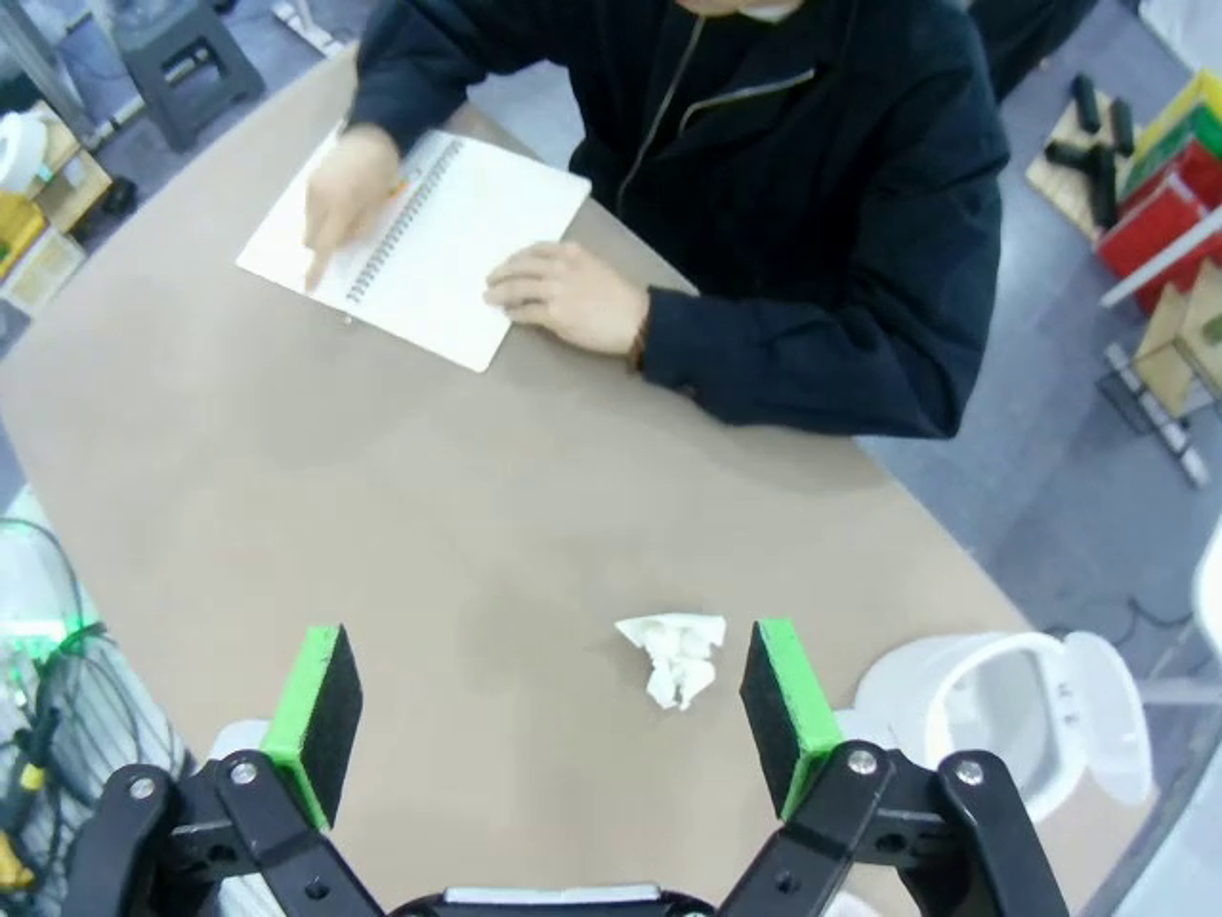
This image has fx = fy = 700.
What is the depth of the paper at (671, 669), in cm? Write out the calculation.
True size ~ 7.3 cm
Edge pixels: (671, 614), (671, 707)
Apparent size = 707 - 614 = 93 px
Depth = focal length * true size / apparent size = 700 * 7.3 / 93 = 54.9 cm
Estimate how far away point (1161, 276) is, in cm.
146.6
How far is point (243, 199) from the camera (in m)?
0.599
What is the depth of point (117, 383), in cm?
55.5
